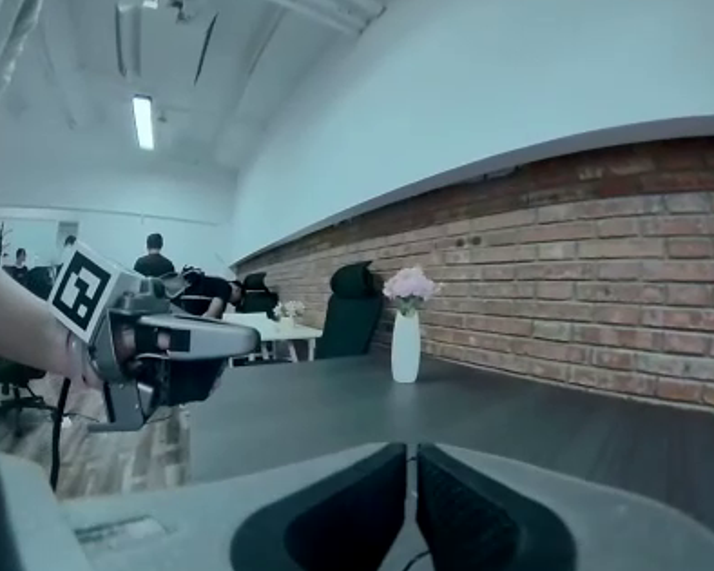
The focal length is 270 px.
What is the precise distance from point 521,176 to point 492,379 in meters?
0.685

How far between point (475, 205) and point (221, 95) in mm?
3437

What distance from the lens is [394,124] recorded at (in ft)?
3.873

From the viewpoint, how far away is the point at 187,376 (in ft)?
0.843

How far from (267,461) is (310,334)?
4.556ft

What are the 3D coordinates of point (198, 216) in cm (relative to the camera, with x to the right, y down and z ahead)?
(-258.0, -111.8, 425.1)

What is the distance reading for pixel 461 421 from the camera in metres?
0.449

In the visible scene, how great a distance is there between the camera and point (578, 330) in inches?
23.70

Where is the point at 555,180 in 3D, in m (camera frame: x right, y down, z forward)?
(0.604, -0.347, 0.690)

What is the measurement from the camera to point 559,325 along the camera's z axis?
65.2cm

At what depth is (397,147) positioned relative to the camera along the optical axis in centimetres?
114.2

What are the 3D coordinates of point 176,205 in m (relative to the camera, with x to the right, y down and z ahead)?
(-2.905, -1.280, 4.100)

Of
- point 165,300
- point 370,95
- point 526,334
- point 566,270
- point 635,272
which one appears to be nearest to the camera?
point 165,300

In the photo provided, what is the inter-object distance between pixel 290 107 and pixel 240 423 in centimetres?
306.3

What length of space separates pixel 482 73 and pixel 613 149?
1.735 feet

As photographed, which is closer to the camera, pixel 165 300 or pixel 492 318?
pixel 165 300

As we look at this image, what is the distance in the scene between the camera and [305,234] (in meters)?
2.146

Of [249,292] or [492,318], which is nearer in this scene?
[492,318]

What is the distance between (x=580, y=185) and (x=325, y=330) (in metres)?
1.368

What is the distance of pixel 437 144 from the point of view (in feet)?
3.096

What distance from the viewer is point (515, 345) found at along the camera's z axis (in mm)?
766

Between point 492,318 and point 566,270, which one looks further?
point 492,318

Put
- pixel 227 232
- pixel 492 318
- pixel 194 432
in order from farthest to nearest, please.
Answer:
pixel 227 232 → pixel 492 318 → pixel 194 432
